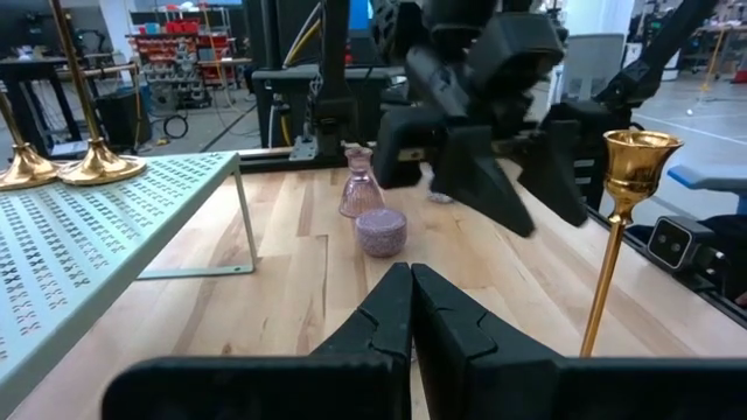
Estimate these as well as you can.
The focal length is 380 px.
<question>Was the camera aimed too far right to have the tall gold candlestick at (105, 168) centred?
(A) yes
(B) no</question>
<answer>A</answer>
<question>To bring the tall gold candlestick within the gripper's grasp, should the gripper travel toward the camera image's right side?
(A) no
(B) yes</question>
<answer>A</answer>
